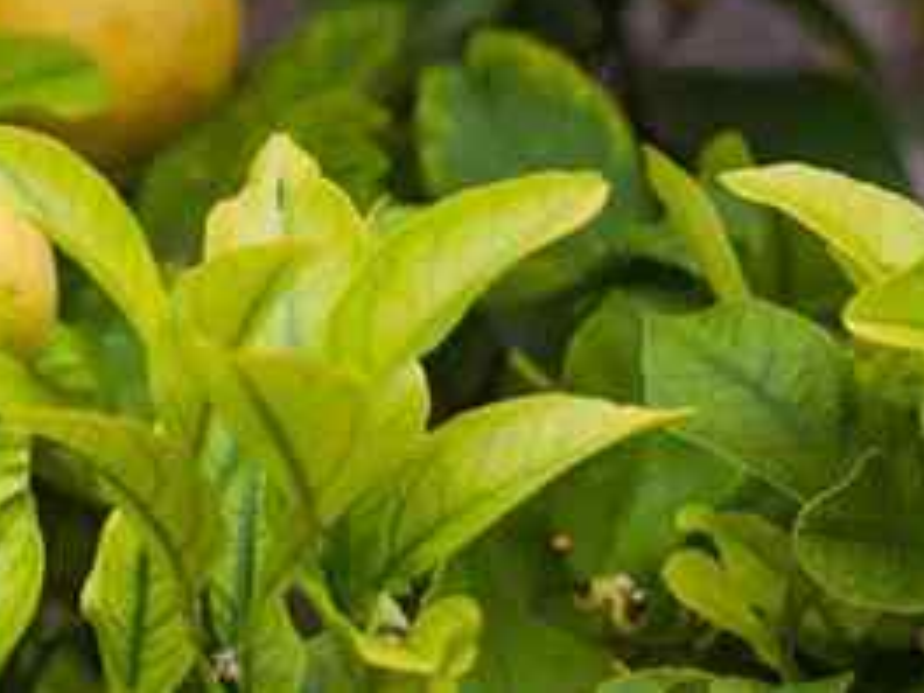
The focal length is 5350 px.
### Estimate the camera's range to the green leaf at 477,477. Report lengths in millimetres.
1054

